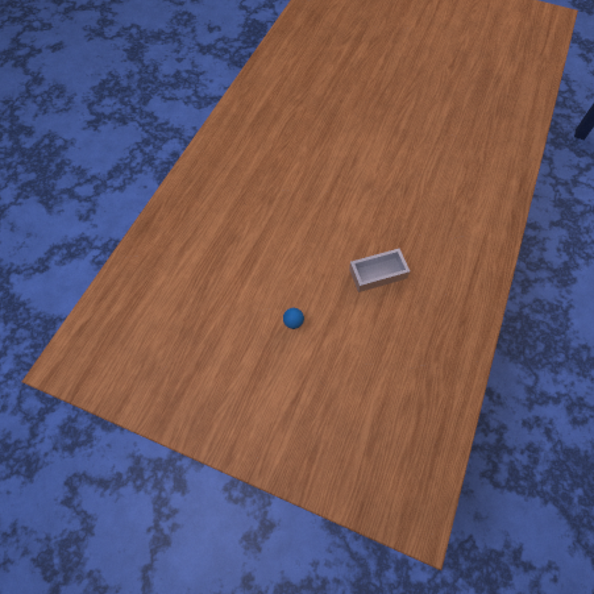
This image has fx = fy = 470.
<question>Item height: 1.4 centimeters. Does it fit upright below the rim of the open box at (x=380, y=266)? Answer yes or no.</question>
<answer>yes</answer>
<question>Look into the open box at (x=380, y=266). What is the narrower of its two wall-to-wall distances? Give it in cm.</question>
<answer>4.2</answer>
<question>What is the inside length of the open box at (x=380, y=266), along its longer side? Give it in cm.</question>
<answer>9.2</answer>
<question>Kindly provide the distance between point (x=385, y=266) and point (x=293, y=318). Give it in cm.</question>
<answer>22.4</answer>
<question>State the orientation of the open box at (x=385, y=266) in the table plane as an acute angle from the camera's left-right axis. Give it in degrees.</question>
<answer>17</answer>
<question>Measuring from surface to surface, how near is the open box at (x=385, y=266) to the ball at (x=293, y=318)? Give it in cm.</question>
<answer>12.2</answer>
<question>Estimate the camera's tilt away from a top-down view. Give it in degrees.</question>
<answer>25</answer>
